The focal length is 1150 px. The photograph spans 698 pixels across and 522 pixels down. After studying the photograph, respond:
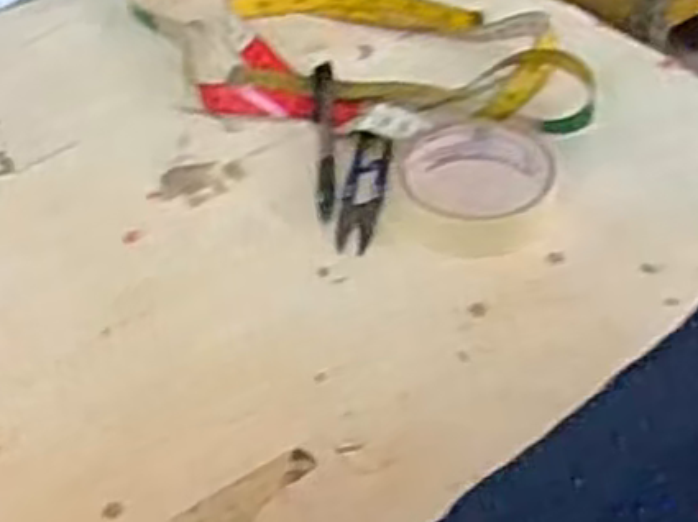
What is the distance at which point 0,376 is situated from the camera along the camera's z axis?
0.545 meters

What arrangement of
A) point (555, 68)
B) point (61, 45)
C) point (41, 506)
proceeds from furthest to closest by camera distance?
point (61, 45) → point (555, 68) → point (41, 506)

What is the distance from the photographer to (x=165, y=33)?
0.740 m

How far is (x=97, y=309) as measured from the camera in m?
0.573

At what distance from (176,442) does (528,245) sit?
0.203 meters

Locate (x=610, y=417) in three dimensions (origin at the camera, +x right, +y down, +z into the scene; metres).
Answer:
(0.088, 0.053, 0.391)

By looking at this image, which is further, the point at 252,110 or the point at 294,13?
the point at 294,13

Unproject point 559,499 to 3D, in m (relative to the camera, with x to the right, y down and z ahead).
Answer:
(0.070, 0.079, 0.383)

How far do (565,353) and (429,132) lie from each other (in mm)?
153

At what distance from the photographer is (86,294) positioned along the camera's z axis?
58.0 cm

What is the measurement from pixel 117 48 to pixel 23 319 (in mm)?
233

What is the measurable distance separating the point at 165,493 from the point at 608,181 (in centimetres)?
28.4

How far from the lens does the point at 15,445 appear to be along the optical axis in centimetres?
51.5

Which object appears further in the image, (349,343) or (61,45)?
(61,45)

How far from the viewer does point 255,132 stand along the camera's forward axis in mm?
665

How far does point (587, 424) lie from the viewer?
1.277ft

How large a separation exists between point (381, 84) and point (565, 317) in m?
0.200

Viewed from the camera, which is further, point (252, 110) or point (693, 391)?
point (252, 110)

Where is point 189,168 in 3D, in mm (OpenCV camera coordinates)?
(-90, -53, 652)

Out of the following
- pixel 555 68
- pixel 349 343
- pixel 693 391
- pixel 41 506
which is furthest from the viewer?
pixel 555 68

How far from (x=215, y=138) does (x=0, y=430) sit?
0.730ft

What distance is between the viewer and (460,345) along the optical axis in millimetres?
541

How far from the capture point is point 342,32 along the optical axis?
738 millimetres
